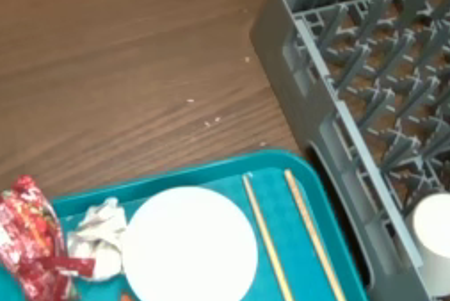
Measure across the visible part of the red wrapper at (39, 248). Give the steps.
True size ≈ 5.5 cm
Edges: (9, 271), (61, 233)
Apparent size = √((61 − 9)² + (271 − 233)²) = 64 px
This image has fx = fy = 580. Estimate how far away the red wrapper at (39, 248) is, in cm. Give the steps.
Distance from the camera = focal length × true size / apparent size = 580 × 5.5 / 64 = 49.8 cm
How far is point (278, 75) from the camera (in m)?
0.64
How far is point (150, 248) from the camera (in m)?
0.51
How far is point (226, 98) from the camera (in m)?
0.65
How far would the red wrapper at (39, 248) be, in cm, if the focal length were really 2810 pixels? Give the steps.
Distance from the camera = focal length × true size / apparent size = 2810 × 5.5 / 64 = 241.5 cm
